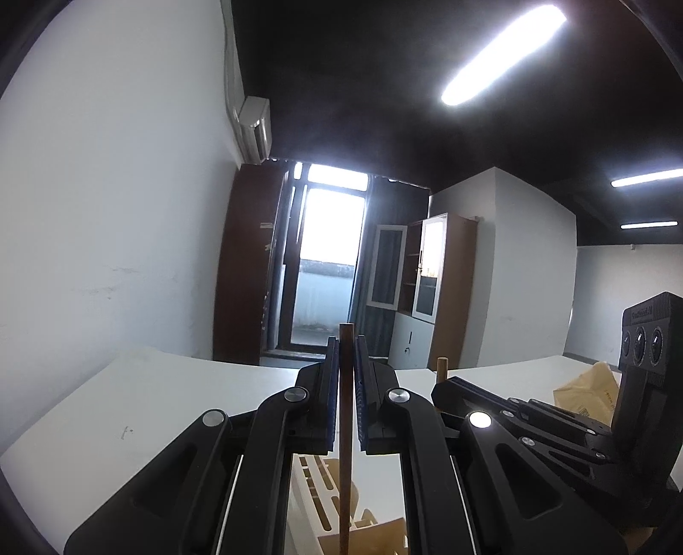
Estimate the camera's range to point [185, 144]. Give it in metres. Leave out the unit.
0.93
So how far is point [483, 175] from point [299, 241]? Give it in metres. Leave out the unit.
2.22
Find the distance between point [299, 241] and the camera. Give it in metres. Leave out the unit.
3.11
